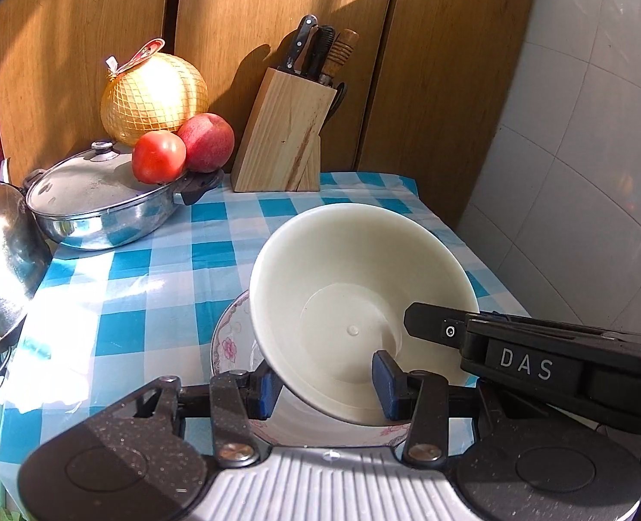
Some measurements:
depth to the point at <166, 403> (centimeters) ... 7.6
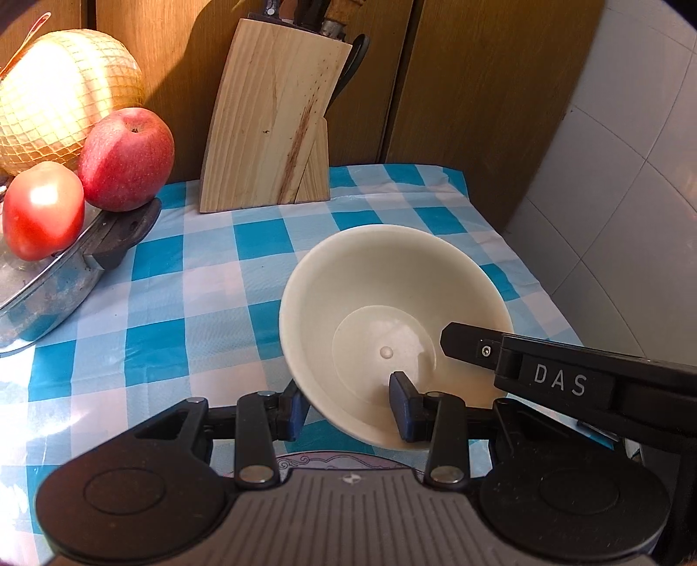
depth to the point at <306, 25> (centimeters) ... 23.3
